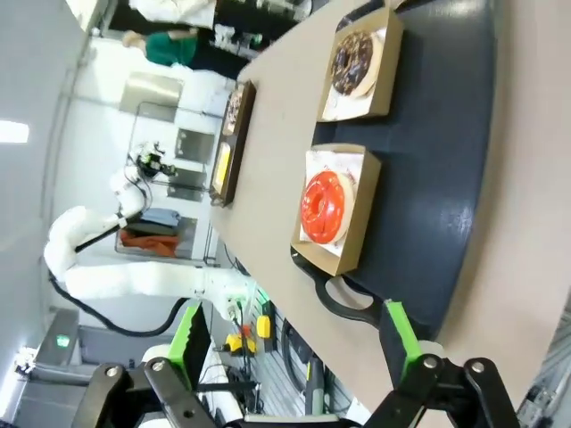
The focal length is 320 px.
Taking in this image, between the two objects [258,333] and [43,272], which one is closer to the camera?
[258,333]

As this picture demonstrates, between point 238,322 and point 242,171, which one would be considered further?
point 238,322

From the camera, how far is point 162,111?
3934 millimetres

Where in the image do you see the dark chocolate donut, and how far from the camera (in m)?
(351, 61), 0.367 m

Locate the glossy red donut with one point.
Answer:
[323, 207]

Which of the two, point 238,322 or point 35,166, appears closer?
point 238,322

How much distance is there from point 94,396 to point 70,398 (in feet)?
12.270

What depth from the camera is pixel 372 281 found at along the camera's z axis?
341mm

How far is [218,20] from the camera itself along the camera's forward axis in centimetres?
228.3

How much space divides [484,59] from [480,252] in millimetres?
173

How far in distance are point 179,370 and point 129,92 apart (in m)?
4.561

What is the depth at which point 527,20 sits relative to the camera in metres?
0.185

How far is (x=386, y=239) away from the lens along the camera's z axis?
1.081 feet

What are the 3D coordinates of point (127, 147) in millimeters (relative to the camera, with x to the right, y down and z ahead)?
(-2152, -975, 3843)

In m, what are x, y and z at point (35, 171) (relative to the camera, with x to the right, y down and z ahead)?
(-2.957, -0.577, 2.908)

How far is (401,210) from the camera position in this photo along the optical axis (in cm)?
31.5

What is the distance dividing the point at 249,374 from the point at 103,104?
4.103m

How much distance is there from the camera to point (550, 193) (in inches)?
7.00

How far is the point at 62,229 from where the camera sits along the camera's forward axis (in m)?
0.942
